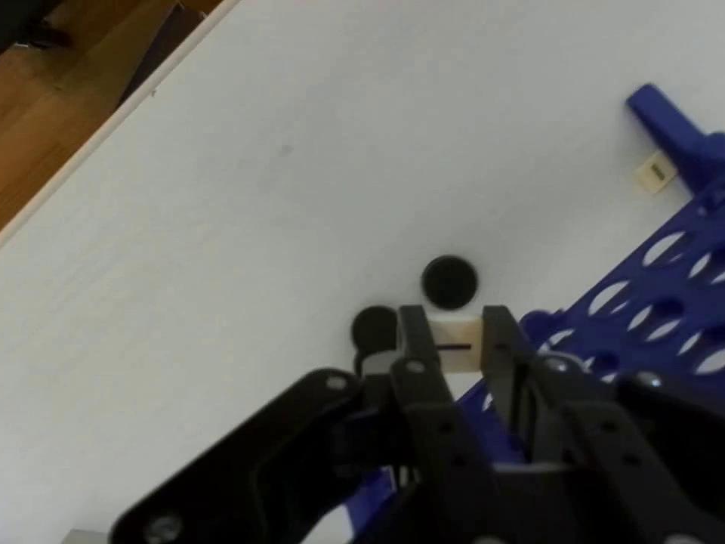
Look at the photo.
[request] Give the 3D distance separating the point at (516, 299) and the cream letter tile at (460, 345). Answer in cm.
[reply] I'd say 17.8 centimeters.
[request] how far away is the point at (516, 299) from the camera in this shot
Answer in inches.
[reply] The camera is 12.9 inches from the point at (516, 299).
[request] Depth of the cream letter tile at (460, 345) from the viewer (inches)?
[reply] Estimated at 6.3 inches.
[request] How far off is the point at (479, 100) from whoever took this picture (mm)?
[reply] I'd estimate 297 millimeters.
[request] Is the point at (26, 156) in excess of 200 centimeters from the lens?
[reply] no
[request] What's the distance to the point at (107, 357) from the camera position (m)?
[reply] Its depth is about 0.300 meters.
